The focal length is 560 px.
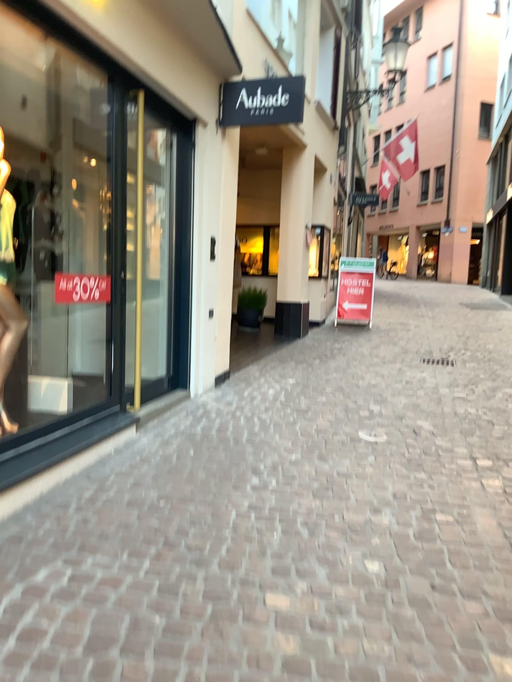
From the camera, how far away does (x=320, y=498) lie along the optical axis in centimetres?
293

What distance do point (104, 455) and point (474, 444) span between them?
250 cm

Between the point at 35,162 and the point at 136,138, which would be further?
the point at 136,138

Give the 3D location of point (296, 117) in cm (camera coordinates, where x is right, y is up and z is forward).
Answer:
(36, 189, 492)

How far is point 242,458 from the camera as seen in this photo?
343 cm

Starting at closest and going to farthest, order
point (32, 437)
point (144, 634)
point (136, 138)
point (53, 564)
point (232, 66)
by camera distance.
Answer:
1. point (144, 634)
2. point (53, 564)
3. point (32, 437)
4. point (136, 138)
5. point (232, 66)

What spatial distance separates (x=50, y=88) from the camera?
3.57m

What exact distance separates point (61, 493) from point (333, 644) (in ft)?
5.08

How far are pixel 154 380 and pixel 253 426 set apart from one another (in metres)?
0.96

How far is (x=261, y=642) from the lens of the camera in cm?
185

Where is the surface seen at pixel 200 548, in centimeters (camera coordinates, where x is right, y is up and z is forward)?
(-23, -91, 239)

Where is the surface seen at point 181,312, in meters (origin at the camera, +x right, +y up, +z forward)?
(-0.62, 0.18, 4.76)

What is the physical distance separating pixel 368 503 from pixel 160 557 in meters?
1.14

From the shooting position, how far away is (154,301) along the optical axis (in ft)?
14.7

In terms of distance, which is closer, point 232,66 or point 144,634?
point 144,634

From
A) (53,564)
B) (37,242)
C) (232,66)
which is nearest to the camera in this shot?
(53,564)

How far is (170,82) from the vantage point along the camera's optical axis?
3.89 m

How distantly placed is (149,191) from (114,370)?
4.24 ft

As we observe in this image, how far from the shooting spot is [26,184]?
132 inches

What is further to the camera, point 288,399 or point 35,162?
point 288,399

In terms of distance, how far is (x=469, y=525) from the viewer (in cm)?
276

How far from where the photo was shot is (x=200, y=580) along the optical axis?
2164mm

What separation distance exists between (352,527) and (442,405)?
2482 mm
